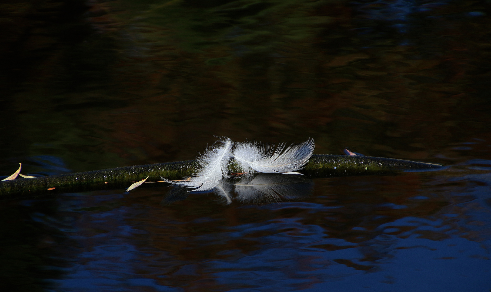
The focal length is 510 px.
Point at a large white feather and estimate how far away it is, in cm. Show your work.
Position in the image: (273, 157)
Edges: (233, 157), (311, 155)
Apparent span = sqrt((311 - 233)^2 + (157 - 155)^2) = 78 px
Real span: about 8.0 cm
Depth = focal length * real span / apparent span = 510 * 8.0 / 78 = 52.3 cm
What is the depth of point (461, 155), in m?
0.526
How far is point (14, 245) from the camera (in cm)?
43.8
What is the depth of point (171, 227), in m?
0.450
